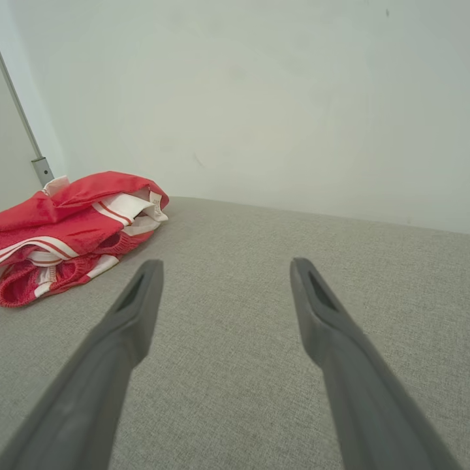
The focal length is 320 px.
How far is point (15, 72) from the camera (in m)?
0.854
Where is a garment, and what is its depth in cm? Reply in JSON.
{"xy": [42, 247], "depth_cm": 33.3}
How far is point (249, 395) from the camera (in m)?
0.204
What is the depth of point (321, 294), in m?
0.095
